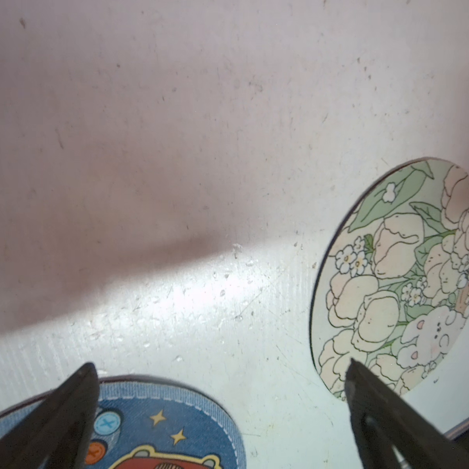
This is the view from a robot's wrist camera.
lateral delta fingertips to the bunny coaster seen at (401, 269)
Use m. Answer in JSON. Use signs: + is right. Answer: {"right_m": 0.131}
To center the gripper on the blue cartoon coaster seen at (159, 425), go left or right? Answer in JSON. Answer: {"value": "left"}
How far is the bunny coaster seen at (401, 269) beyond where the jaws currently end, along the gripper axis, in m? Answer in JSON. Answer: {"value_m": 0.093}
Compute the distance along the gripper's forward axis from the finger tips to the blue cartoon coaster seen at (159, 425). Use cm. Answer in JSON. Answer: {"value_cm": 2.1}
